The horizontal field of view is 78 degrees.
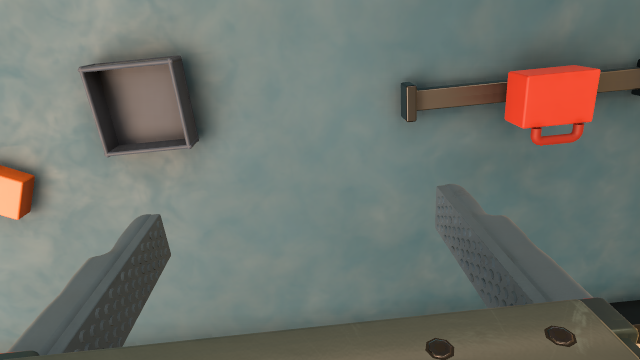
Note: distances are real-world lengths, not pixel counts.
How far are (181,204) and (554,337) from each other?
395mm

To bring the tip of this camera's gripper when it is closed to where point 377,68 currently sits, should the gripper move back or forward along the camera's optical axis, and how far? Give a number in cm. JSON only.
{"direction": "forward", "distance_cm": 20.9}

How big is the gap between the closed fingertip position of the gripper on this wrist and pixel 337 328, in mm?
91

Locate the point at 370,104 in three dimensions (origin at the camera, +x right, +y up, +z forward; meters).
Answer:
(0.049, 0.073, 0.384)

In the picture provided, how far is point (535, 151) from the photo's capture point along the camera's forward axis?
409 mm

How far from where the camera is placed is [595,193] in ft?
1.41

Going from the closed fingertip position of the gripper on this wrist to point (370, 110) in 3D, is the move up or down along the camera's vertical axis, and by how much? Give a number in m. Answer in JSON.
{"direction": "up", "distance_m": 0.085}

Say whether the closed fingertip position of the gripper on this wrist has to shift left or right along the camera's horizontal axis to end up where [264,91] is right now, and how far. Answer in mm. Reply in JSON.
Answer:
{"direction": "left", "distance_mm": 45}

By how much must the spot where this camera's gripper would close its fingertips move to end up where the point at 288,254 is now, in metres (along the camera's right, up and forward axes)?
(-0.028, -0.067, 0.281)

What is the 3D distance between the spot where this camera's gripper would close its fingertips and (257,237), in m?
0.28

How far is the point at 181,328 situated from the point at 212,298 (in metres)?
0.06

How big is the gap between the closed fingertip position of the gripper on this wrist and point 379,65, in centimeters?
25.1

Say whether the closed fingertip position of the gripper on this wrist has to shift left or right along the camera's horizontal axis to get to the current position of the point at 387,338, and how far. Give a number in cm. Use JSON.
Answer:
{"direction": "right", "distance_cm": 2.0}

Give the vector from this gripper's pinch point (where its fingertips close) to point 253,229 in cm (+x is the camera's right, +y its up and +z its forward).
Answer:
(-6.5, -3.7, 26.7)

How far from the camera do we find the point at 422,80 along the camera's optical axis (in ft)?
1.24

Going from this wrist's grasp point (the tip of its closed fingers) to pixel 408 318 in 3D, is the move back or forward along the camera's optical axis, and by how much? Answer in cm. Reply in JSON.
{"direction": "back", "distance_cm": 8.8}

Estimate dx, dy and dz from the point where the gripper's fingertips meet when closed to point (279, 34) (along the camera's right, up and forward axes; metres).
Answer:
(-0.029, 0.148, 0.194)

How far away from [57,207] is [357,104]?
1.075 feet

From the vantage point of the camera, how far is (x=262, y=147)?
0.40 metres

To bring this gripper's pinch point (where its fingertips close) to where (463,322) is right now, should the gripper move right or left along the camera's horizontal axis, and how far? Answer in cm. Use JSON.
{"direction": "right", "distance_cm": 3.4}
